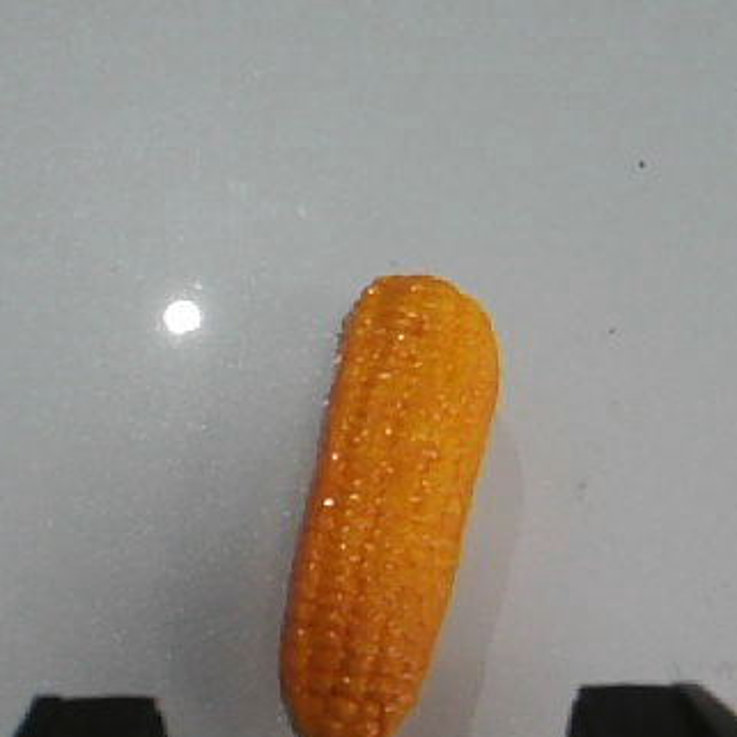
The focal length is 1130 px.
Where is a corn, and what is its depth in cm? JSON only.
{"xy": [412, 398], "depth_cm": 29.0}
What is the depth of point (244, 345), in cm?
34.8
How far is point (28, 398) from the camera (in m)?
0.343
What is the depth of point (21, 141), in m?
0.383
